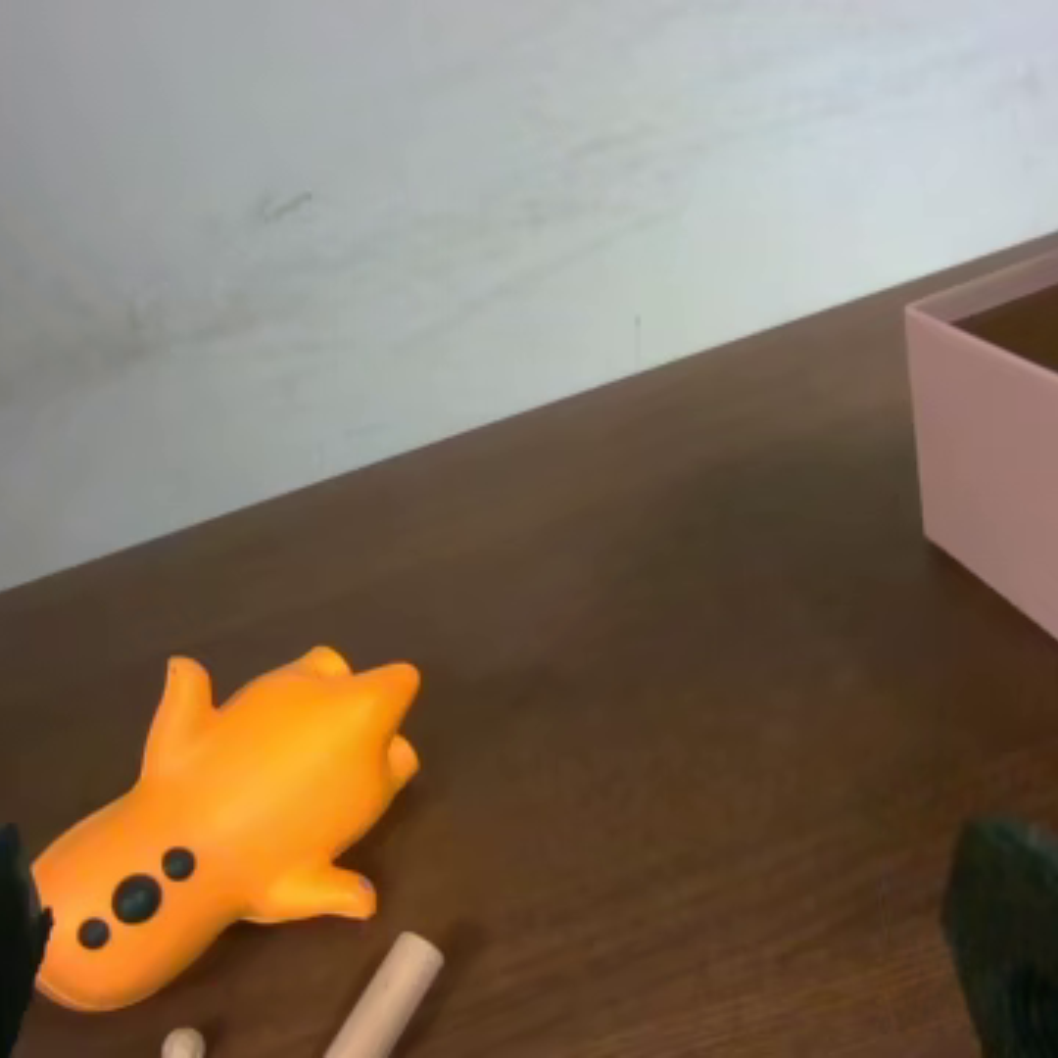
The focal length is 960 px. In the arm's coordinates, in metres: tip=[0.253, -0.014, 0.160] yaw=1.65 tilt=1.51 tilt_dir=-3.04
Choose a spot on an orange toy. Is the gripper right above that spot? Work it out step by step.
Orange toy: at (274, 774)
Where the gripper would land: below the image
Offset right in the image: about -0.112 m
Offset up in the image: about 0.163 m
Image right, in the arm's axes = (cos(yaw), sin(yaw)) = (cos(1.65), sin(1.65)) = (-0.079, 0.997)
Image up, in the arm's axes = (-sin(yaw), cos(yaw)) = (-0.997, -0.079)
Move = offset right * image right + offset up * image up = -0.112 * (-0.079, 0.997) + 0.163 * (-0.997, -0.079) = (-0.154, -0.125) m
Goal = tip + move = (0.253, -0.014) + (-0.154, -0.125) = (0.099, -0.139) m
Length of the move = sqrt((-0.154)^2 + (-0.125)^2) = 0.198 m
Lined up (within 0.02 m)? 0.198 >= 0.02, so no
